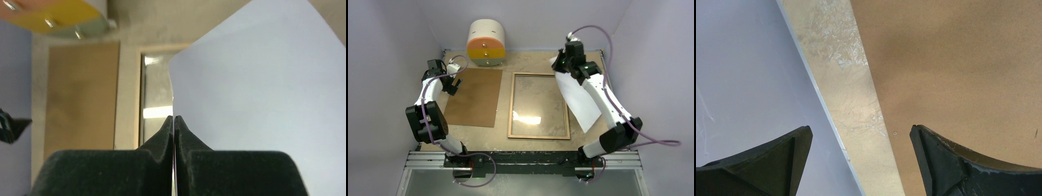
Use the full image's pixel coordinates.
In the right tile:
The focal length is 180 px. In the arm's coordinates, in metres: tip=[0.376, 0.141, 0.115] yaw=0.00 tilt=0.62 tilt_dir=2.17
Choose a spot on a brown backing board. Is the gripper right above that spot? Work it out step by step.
Brown backing board: at (961, 65)
Spot straight below the gripper: (892, 96)
Offset right in the image ≈ 0.076 m
Offset up in the image ≈ 0.045 m
Image right, in the arm's axes = (cos(yaw), sin(yaw)) = (cos(0.00), sin(0.00)) = (1.000, 0.000)
Image up, in the arm's axes = (-sin(yaw), cos(yaw)) = (0.000, 1.000)
Move = offset right × image right + offset up × image up = 0.076 × (1.000, 0.000) + 0.045 × (0.000, 1.000) = (0.076, 0.045) m
Goal = tip + move = (0.376, 0.141) + (0.076, 0.045) = (0.452, 0.186) m
Distance to move = √(0.076² + 0.045²) = 0.088 m
Lined up (within 0.02 m)? 0.088 ≥ 0.02, so no
